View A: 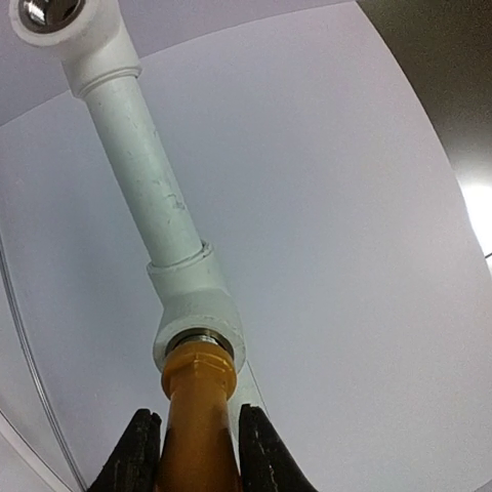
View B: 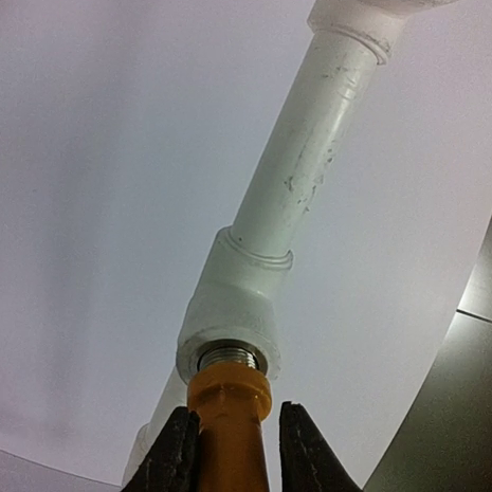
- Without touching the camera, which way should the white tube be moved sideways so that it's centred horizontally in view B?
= left
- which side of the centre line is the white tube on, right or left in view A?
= left
